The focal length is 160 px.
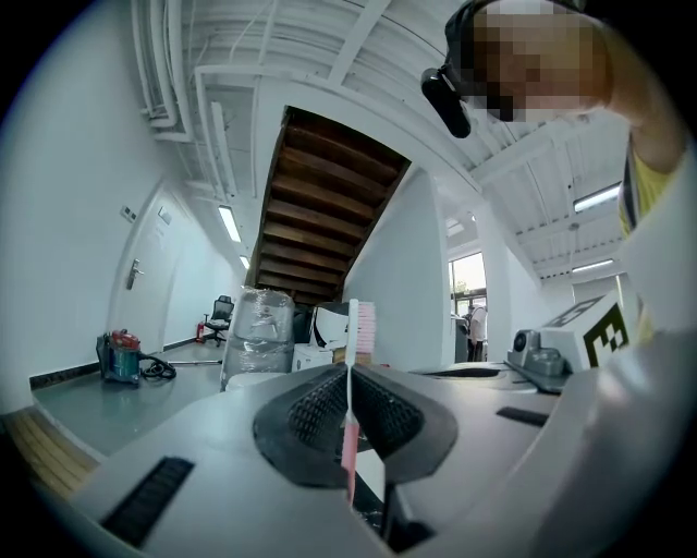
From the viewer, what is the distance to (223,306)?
11.826ft

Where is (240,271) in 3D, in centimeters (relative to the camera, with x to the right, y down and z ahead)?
(-316.8, -27.0, 435.2)

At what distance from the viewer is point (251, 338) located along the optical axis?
117.5 centimetres

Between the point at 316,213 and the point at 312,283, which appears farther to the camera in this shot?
the point at 312,283

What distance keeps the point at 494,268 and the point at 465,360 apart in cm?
100.8

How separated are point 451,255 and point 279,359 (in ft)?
26.199

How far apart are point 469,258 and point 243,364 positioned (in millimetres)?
8386

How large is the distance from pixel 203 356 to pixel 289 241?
2510 millimetres

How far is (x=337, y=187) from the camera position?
1.645 metres

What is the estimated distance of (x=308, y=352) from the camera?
1054 mm

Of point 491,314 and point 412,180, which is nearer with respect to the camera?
point 491,314

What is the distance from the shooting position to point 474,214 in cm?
167.2

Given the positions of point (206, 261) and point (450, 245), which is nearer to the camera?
point (206, 261)

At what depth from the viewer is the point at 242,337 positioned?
1.149 metres

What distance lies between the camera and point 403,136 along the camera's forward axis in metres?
1.071

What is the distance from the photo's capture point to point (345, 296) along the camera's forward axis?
261.8cm

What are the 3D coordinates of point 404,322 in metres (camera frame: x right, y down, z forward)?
(0.497, 0.357, 1.360)

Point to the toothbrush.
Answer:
[349,431]
